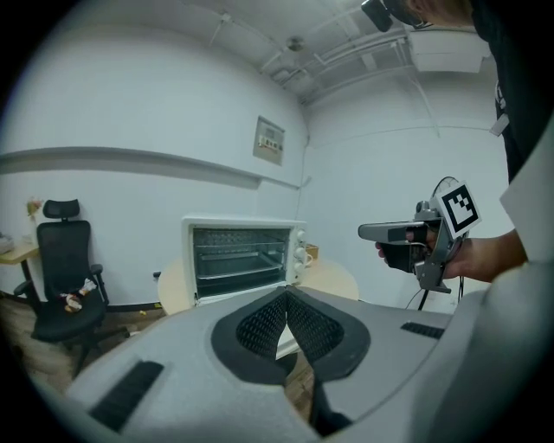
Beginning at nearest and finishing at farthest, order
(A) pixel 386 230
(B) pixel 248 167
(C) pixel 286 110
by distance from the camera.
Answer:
1. (A) pixel 386 230
2. (B) pixel 248 167
3. (C) pixel 286 110

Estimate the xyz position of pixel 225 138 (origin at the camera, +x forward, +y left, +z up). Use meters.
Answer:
(1.162, 0.567, 0.861)

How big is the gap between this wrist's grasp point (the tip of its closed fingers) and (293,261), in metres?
0.40

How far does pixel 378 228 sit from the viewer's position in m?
0.18

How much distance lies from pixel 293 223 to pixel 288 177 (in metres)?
1.48

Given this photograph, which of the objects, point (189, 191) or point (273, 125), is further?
point (273, 125)

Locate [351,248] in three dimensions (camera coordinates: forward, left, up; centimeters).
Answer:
(143.6, -84.3, -33.2)

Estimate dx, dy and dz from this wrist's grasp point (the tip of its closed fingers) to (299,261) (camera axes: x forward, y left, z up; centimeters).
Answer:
(39.0, -6.6, -10.8)

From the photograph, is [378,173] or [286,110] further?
[286,110]

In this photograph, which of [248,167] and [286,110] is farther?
[286,110]

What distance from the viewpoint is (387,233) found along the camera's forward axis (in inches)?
6.57

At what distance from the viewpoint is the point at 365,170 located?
4.371ft

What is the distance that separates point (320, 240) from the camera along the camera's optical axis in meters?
1.73

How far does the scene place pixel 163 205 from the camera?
0.97m

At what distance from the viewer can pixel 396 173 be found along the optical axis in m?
1.09

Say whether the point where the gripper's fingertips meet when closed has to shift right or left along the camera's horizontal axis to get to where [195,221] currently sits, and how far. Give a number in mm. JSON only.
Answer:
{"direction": "left", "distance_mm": 219}

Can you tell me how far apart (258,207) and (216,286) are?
1.28 m

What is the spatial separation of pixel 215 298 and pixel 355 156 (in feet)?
6.20

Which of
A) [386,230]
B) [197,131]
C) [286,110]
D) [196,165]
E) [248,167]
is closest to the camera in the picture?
[386,230]

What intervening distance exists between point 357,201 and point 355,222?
0.848 ft

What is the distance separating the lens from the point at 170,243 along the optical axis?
1051 millimetres

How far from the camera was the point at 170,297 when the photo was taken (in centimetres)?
31.9

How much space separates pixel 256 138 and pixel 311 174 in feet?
3.05

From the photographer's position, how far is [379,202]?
122.8 centimetres

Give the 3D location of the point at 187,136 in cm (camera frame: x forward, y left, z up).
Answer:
(91.9, 84.6, 77.4)

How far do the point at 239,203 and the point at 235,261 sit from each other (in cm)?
106.8

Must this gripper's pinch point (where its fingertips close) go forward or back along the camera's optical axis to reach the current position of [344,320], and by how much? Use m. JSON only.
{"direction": "back", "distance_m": 0.054}
